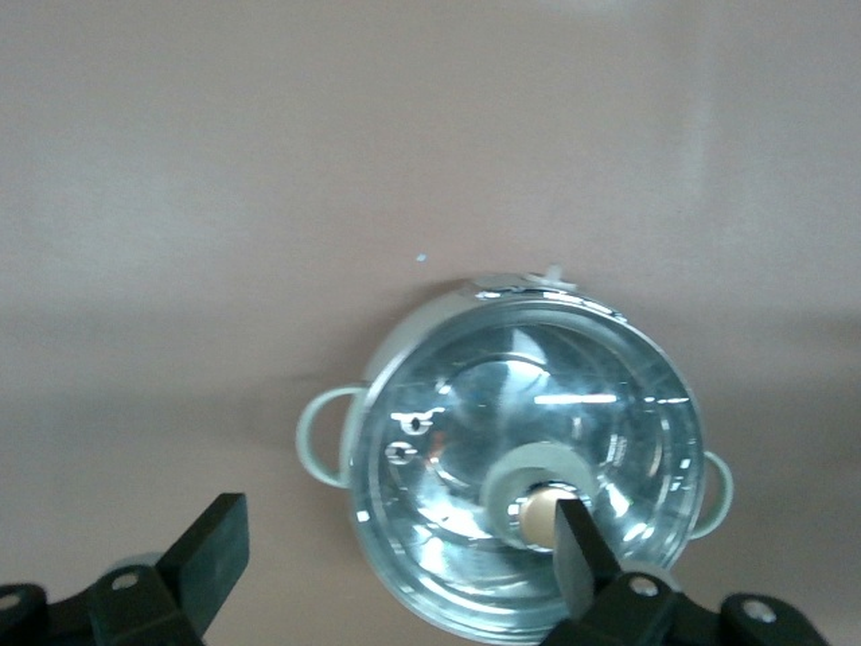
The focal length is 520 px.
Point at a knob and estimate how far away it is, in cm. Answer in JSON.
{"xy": [538, 512], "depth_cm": 28.6}
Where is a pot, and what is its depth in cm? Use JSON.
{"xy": [525, 459], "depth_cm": 30.9}
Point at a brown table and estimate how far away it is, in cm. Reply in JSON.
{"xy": [203, 202], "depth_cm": 44.0}
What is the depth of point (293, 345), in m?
0.460
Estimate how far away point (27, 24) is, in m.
0.416
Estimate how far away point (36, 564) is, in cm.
46.9
